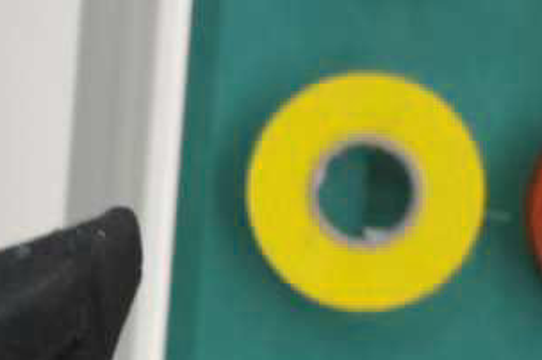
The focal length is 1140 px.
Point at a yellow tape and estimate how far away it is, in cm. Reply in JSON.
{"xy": [377, 109], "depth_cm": 36.0}
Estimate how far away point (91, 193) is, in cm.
38.3
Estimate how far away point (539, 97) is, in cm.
37.9
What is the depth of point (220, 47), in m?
0.38
